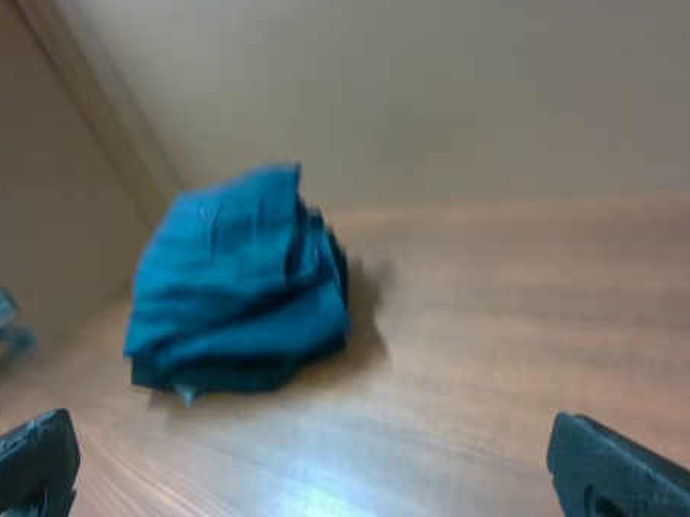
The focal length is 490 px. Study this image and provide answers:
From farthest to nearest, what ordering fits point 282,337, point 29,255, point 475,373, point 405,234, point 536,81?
point 29,255
point 405,234
point 536,81
point 282,337
point 475,373

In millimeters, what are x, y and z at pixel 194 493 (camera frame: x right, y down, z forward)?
(-136, 213, 439)

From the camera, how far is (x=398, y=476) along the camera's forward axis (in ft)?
1.249

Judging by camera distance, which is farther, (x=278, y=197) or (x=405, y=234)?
(x=405, y=234)

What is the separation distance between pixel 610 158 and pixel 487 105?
0.501 feet

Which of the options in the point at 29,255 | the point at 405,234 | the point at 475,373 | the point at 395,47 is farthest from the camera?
the point at 29,255

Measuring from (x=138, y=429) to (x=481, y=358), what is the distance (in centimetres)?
38.6

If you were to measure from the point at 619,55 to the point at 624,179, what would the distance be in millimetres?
143

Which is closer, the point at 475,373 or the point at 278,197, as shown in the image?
the point at 475,373

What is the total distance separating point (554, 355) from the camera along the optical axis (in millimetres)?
425

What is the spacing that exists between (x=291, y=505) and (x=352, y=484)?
5.2 centimetres

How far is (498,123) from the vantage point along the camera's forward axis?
0.616 meters

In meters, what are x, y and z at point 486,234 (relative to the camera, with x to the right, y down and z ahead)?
(0.178, -0.031, 0.630)

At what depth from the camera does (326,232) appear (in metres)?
0.601

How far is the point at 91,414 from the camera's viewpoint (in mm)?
614

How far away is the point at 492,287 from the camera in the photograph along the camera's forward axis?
53.5 centimetres

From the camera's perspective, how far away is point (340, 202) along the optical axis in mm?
843

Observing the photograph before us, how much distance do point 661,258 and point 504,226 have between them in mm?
186

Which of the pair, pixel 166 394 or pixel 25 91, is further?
pixel 25 91

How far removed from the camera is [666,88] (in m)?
0.502

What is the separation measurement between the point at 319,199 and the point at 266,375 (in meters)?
0.419

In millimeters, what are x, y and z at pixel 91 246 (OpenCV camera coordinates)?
(-495, -24, 939)

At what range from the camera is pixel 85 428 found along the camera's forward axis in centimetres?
59.2
